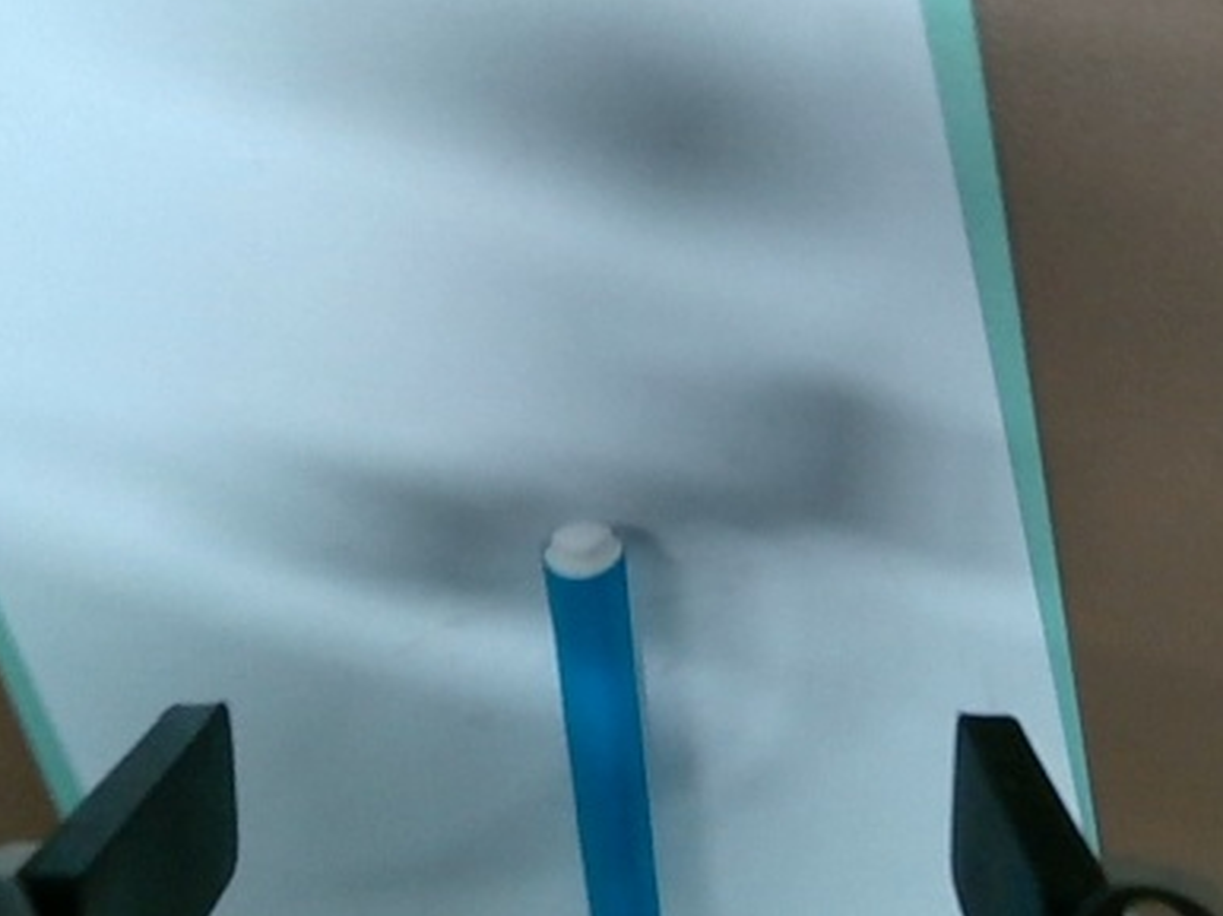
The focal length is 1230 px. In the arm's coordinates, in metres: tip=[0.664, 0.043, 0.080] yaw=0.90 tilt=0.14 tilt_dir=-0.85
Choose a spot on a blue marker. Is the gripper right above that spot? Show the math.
Blue marker: at (584, 559)
Going straight down, the gripper lands at: (636, 496)
Error right in the picture ~ -0.010 m
Error up in the picture ~ -0.010 m
Picture right, in the arm's axes = (cos(yaw), sin(yaw)) = (cos(0.90), sin(0.90)) = (0.622, 0.783)
Picture up, in the arm's axes = (-sin(yaw), cos(yaw)) = (-0.783, 0.622)
Move = error right * picture right + error up * picture up = -0.010 * (0.622, 0.783) + (-0.010) * (-0.783, 0.622) = (0.002, -0.014) m
Target = tip + move = (0.664, 0.043) + (0.002, -0.014) = (0.666, 0.029) m
Distance to move = sqrt(0.002**2 + (-0.014)**2) = 0.014 m
Lined up (within 0.02 m)? 0.014 < 0.02, so yes
